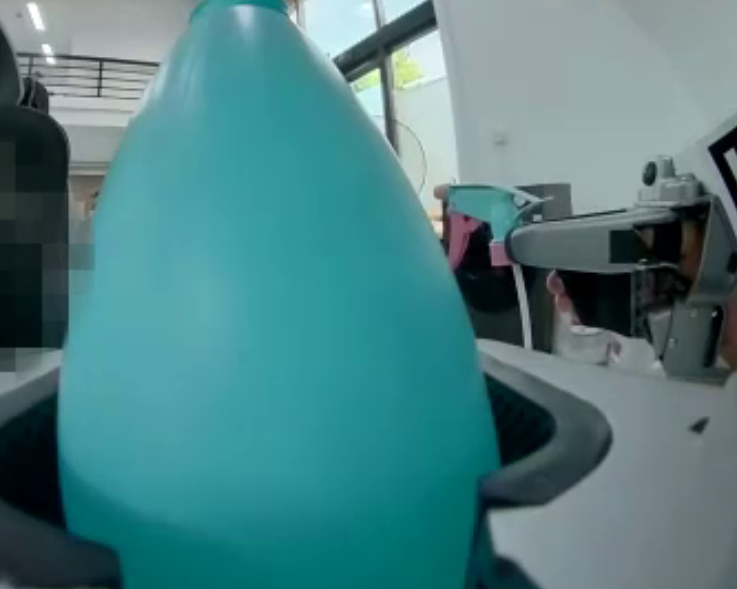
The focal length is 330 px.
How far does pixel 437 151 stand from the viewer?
10.212ft

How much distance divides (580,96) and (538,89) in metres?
0.29

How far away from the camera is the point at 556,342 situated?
1.73 meters

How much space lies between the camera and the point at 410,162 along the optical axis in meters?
3.34

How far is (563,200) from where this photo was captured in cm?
170.3

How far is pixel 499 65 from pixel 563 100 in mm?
552

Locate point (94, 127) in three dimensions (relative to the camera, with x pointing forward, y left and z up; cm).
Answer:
(368.9, 436.4, 245.6)

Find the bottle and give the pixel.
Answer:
(277,417)

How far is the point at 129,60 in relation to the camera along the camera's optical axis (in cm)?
359.7

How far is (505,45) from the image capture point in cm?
198.6

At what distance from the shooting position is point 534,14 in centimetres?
175.9

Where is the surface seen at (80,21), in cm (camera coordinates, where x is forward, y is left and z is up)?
(280.8, 453.9, 417.6)

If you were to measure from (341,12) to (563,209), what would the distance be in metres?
3.79

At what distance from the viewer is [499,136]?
228.0 centimetres

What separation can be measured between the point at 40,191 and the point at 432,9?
11.288 feet
